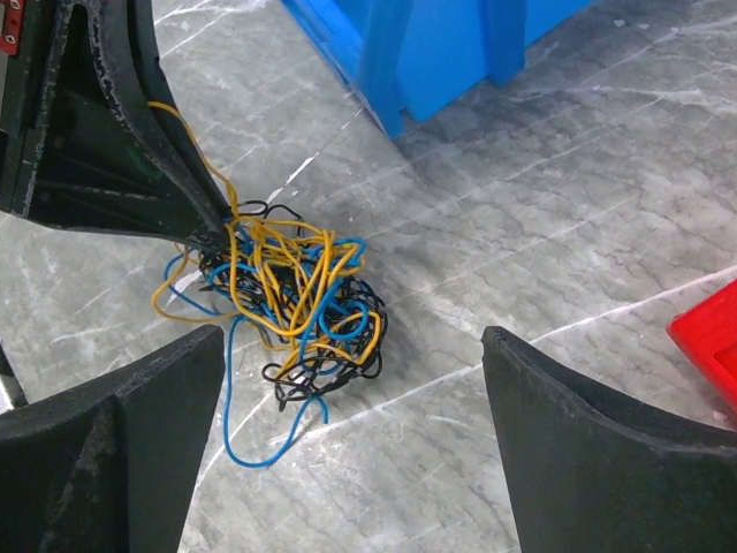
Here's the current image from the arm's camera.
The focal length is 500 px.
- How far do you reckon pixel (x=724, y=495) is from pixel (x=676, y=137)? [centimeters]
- 20.8 centimeters
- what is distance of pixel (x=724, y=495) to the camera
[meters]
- 0.049 meters or so.
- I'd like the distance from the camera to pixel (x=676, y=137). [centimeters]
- Its depth is about 21.3 centimeters.
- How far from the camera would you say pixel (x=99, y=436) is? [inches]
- About 3.2 inches from the camera.
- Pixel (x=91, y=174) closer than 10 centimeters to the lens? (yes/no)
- No
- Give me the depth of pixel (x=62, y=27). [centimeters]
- I'd say 13.4 centimeters.
